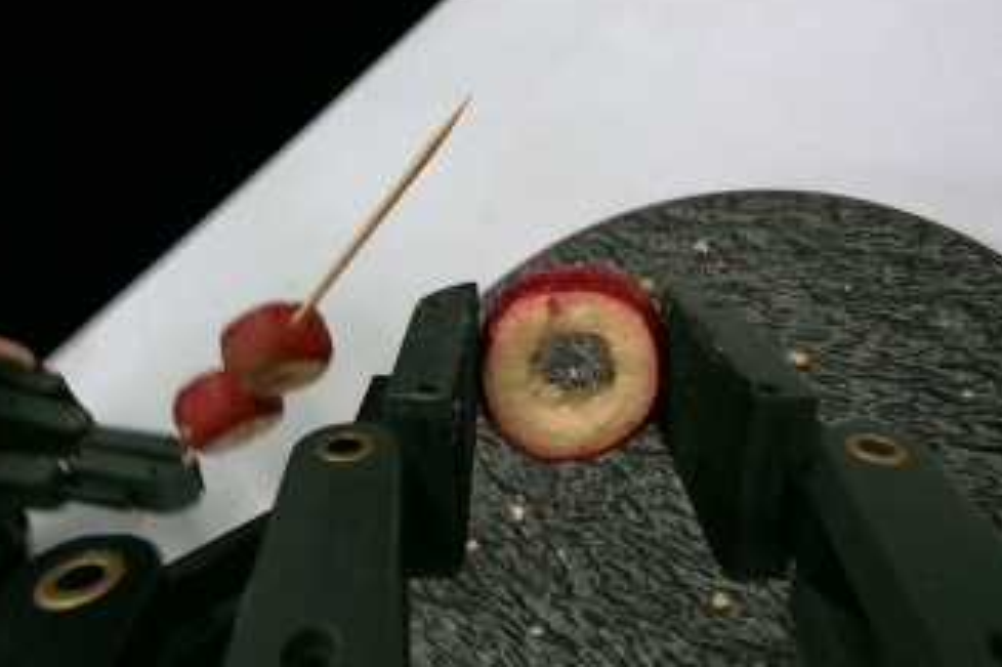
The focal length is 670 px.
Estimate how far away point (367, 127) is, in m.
0.459
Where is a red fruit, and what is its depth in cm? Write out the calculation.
Location: (579, 302)
Endpoints: (571, 268), (571, 459)
Apparent size = 459 - 268 = 191 px
Physical size ~ 2.4 cm
Distance = focal length * physical size / apparent size = 670 * 2.4 / 191 = 8.4 cm
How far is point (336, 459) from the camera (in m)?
0.067
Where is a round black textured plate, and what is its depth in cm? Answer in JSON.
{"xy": [960, 355], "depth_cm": 16.5}
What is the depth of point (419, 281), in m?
0.319
